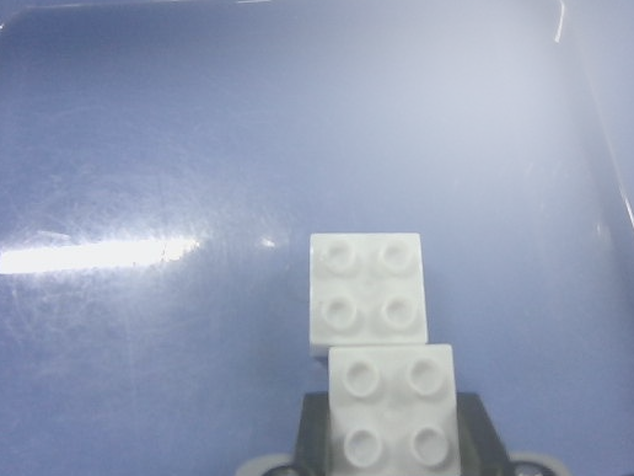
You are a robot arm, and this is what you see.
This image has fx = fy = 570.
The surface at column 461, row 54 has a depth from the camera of 21.2 cm.
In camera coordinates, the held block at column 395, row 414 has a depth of 14.5 cm.
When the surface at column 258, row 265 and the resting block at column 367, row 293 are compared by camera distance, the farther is the surface at column 258, row 265.
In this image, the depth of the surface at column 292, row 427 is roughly 16.6 cm.
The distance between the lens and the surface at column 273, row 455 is 15.8 cm.
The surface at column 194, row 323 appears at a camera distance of 17.7 cm.
